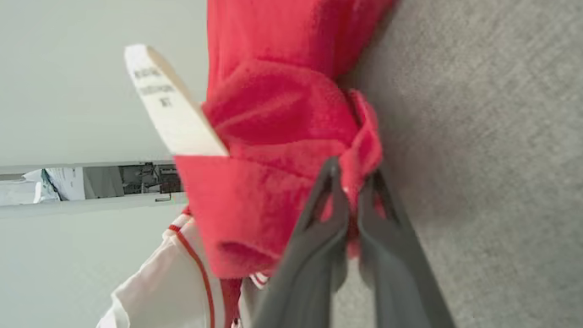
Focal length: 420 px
Depth-wise, of the point at (x=489, y=325) and the point at (x=557, y=27), the nearer is the point at (x=557, y=27).
From the viewpoint of this photo, the point at (x=434, y=161) is 11.7cm away.
Along the camera's viewing axis, the point at (x=519, y=265) is 9.3cm out.
The point at (x=493, y=310) sits 10.2cm from the camera.
